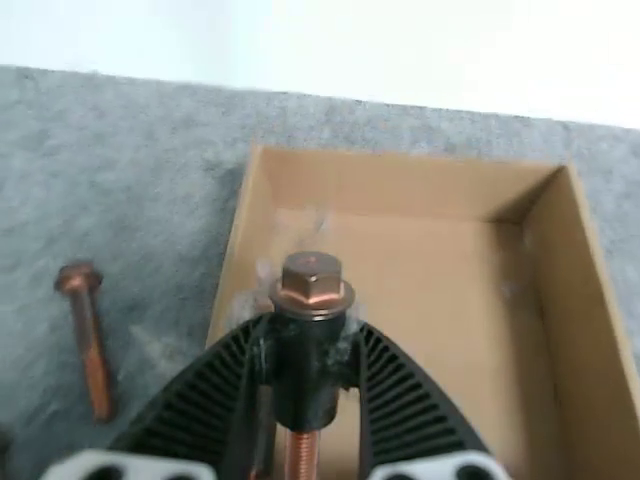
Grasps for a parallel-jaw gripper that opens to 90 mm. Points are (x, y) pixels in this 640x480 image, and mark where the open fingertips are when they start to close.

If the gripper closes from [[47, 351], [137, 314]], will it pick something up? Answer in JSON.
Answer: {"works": true}

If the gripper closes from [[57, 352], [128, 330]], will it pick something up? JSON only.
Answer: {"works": true}

